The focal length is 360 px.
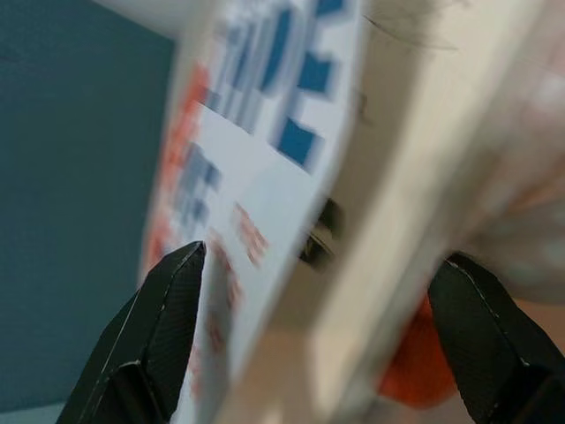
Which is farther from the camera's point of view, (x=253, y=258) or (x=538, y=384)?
(x=253, y=258)

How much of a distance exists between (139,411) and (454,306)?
75mm

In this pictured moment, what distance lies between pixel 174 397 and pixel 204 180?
94 millimetres

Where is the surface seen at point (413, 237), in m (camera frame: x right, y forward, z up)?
(0.031, 0.084, -0.007)

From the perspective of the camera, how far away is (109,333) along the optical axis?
0.233 feet

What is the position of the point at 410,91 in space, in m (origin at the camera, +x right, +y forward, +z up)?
(0.031, 0.086, 0.028)

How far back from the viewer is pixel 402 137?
0.086m

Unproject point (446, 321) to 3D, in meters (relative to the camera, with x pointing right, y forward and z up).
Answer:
(0.042, 0.091, -0.029)

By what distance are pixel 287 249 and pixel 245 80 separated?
82mm

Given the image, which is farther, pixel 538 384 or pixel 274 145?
pixel 274 145

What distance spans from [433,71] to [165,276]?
8.0 cm

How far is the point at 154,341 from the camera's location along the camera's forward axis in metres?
0.070

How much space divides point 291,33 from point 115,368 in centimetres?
10.4

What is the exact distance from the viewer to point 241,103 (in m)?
0.138

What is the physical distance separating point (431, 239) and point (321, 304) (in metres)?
0.034

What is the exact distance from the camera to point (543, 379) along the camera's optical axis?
65mm

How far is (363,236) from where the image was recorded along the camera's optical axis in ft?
0.299

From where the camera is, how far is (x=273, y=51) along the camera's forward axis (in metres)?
0.124

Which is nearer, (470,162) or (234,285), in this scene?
(470,162)

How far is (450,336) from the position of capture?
0.293ft

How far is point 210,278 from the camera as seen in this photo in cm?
11.8
